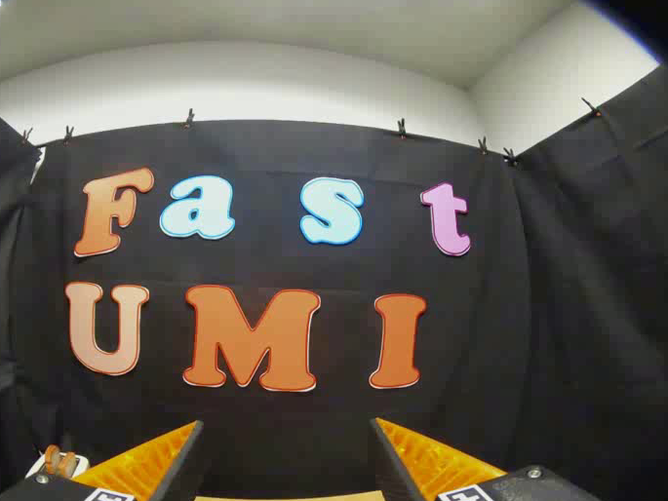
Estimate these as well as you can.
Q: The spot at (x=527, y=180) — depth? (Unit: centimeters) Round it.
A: 99 centimeters.
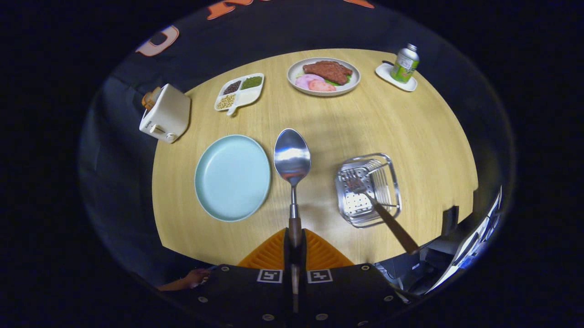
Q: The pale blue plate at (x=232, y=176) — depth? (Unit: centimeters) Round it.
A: 31 centimeters.
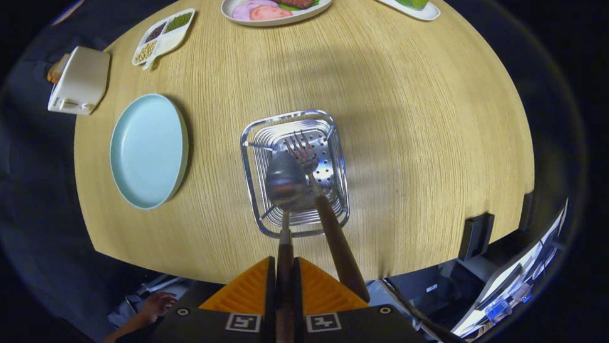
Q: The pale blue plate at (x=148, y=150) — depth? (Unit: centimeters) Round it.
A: 27 centimeters.
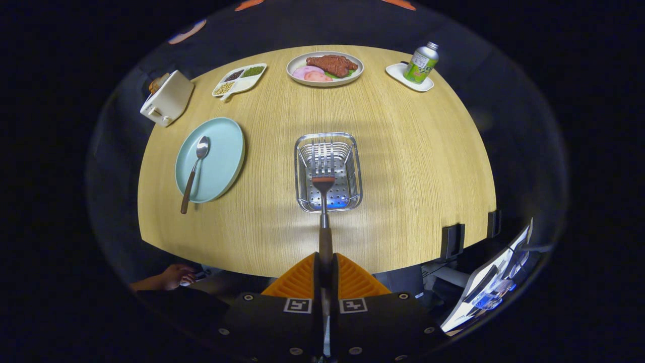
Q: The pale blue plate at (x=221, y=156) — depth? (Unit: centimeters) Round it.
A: 29 centimeters.
